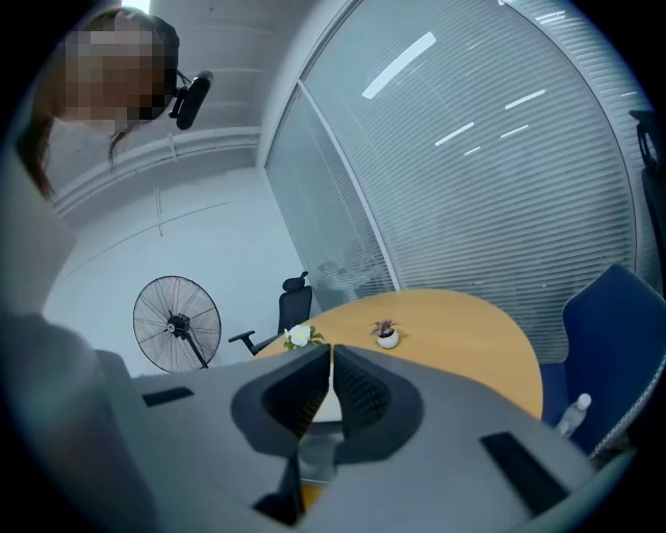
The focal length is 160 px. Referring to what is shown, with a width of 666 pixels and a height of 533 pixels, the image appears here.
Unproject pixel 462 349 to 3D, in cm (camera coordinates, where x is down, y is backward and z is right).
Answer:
(19.6, -29.1, 30.6)

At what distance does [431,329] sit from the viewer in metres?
0.42

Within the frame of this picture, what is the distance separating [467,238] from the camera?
501 millimetres

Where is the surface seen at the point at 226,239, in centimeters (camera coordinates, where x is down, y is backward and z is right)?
(-30.4, -149.7, -118.9)

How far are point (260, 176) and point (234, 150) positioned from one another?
64.6 centimetres

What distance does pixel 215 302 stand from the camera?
1361 mm

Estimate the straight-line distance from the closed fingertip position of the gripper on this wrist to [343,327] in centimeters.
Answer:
61.0

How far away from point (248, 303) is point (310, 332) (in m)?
1.37

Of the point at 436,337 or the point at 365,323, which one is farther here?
the point at 365,323

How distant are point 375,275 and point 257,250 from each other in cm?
132.0

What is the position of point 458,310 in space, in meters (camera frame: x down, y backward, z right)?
(0.143, -0.436, 0.410)

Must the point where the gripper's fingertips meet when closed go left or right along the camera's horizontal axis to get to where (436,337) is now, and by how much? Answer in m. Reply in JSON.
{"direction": "right", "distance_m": 0.290}

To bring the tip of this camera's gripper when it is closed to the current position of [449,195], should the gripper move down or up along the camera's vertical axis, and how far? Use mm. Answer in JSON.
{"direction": "up", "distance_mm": 334}

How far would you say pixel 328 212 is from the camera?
108.6 centimetres

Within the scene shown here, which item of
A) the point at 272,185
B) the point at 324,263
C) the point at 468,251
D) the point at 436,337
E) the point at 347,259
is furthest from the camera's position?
the point at 272,185

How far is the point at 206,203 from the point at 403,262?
2079 millimetres

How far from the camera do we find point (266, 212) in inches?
68.57

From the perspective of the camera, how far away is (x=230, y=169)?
5.298ft

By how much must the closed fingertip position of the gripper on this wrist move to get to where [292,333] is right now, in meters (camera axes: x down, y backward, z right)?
(0.145, -0.337, -0.121)

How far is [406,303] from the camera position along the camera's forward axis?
0.66 m

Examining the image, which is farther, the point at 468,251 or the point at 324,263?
the point at 324,263

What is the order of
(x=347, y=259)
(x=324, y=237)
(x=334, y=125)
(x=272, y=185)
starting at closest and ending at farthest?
1. (x=334, y=125)
2. (x=347, y=259)
3. (x=324, y=237)
4. (x=272, y=185)

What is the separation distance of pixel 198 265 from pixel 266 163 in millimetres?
1369

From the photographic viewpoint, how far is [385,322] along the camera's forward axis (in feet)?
1.45

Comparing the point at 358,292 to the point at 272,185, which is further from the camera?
the point at 272,185

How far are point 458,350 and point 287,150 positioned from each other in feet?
5.47

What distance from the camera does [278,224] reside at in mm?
1774
